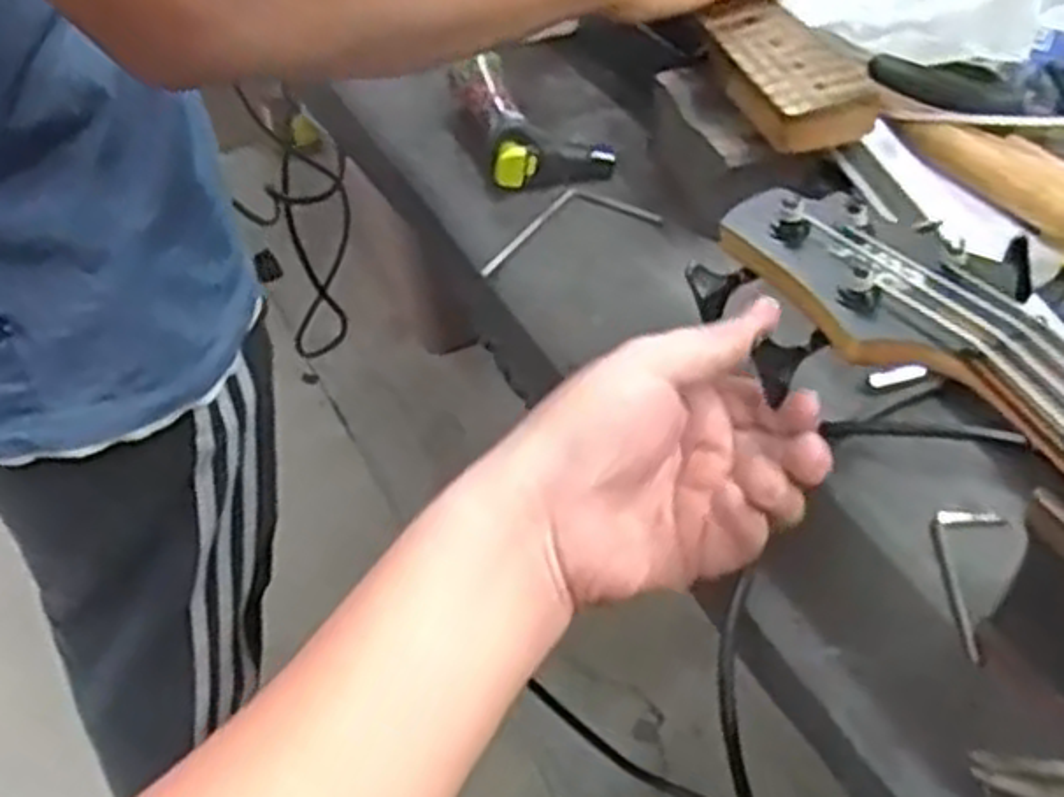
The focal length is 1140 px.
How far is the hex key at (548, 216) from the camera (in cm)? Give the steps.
Opposite edges: (479, 271), (662, 216)
Physical span parallel to the image plane ~ 11.1 cm
Span in the image = sqrt((662 - 479)**2 + (271 - 216)**2) = 191 px
Depth = focal length * physical span / span in the image = 1140 * 11.1 / 191 = 66.3 cm
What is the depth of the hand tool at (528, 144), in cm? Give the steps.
Opposite edges: (454, 64), (596, 181)
Physical span parallel to the image plane ~ 11.5 cm
Span in the image = sqrt((596 - 454)**2 + (181 - 64)**2) = 184 px
Depth = focal length * physical span / span in the image = 1140 * 11.5 / 184 = 71.2 cm
